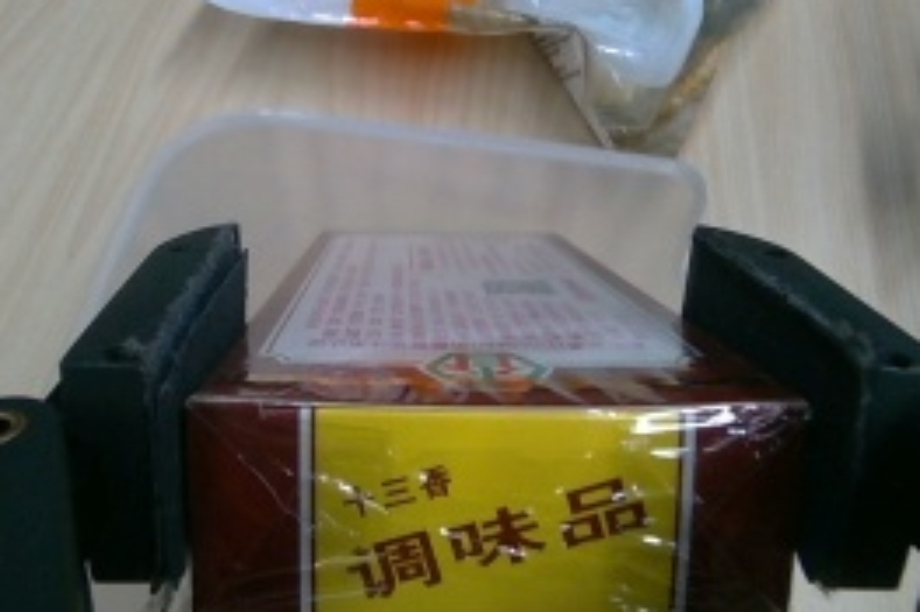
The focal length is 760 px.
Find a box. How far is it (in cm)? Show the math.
Location: (487, 452)
Edge pixels: (190, 428), (799, 428)
Size in the image = 799 - 190 = 609 px
Real size ≈ 5.6 cm
Distance from the camera = focal length · real size / size in the image = 760 · 5.6 / 609 = 7.0 cm
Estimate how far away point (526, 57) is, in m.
0.317
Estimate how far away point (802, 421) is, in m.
0.070
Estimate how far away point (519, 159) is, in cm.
17.4
